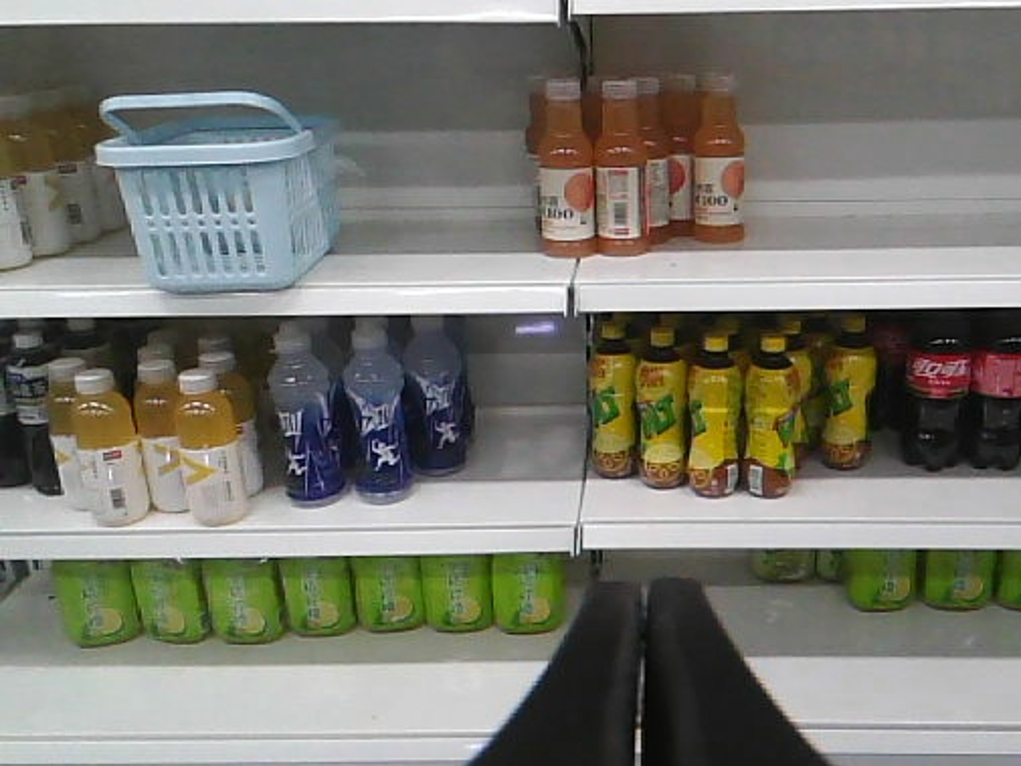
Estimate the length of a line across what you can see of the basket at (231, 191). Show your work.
Actual size ~ 24.3 cm
Endpoints: (123, 194), (335, 189)
Size in pixels = sqrt((335 - 123)**2 + (194 - 189)**2) = 212 px
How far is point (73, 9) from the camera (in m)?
0.964
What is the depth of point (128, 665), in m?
1.374
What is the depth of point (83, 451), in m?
1.162
